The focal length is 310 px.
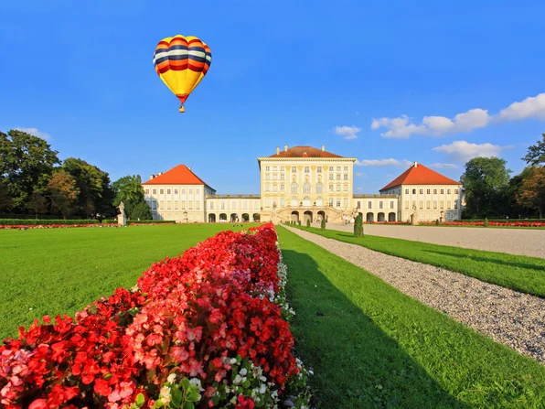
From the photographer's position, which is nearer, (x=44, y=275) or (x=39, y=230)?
(x=44, y=275)

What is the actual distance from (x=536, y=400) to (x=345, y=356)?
62.0 inches

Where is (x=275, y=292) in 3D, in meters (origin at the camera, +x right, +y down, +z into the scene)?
(0.04, 0.98, 3.48)

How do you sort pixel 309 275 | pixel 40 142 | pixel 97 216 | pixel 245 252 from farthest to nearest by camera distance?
1. pixel 97 216
2. pixel 40 142
3. pixel 309 275
4. pixel 245 252

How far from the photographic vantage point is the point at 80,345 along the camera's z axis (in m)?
1.55

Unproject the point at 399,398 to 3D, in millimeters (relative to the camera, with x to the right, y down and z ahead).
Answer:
(1059, 1620, 2609)

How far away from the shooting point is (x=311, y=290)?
5884mm

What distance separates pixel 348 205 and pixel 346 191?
3.30m

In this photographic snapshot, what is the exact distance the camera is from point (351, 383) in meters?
2.76

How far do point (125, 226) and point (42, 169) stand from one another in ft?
51.7

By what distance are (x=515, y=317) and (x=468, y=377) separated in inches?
96.4

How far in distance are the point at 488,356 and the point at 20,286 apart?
7.19 meters

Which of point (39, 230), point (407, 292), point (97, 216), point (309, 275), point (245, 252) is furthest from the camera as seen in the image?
point (97, 216)

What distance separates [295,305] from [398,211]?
74.4 m

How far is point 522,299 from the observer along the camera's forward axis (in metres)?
5.46

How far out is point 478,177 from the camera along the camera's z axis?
214ft

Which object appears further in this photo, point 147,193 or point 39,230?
point 147,193

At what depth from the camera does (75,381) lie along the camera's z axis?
138 centimetres

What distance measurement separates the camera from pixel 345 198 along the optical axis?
242ft

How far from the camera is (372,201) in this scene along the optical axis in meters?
73.6

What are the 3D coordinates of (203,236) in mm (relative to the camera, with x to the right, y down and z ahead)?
(-4376, 2039, 19889)

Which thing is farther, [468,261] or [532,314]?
[468,261]

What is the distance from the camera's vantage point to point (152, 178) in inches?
3013
